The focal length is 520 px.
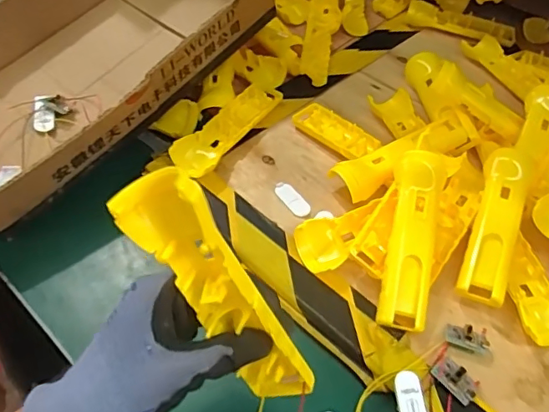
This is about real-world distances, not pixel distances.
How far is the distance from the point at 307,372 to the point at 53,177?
33.0 centimetres

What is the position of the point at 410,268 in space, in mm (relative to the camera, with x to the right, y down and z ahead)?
(120, 55, 456)

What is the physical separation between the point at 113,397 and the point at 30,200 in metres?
0.277

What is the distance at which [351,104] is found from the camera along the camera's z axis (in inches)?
25.90

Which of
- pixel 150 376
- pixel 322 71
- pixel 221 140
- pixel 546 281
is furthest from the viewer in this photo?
pixel 322 71

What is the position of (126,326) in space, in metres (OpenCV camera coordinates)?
(-0.083, 0.068, 0.306)

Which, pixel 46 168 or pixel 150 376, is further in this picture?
pixel 46 168

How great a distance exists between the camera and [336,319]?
470 millimetres

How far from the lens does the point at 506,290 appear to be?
1.497 ft

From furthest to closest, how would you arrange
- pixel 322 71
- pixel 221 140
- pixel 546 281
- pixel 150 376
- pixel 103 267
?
1. pixel 322 71
2. pixel 221 140
3. pixel 103 267
4. pixel 546 281
5. pixel 150 376

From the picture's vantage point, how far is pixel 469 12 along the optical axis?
774 mm

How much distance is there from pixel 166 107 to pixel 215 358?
36.1 centimetres

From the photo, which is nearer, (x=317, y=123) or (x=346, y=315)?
(x=346, y=315)

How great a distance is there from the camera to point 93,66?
64.3 cm

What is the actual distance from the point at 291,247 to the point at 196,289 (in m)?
0.212

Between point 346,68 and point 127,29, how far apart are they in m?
0.290

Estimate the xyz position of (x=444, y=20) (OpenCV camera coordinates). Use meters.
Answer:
(0.255, -0.277, 0.748)

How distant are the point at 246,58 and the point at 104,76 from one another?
0.183m

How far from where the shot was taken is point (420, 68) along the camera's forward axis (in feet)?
2.132

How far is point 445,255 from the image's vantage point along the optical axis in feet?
1.593

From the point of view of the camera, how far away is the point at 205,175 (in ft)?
1.831

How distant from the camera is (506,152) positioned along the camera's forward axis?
52.6cm
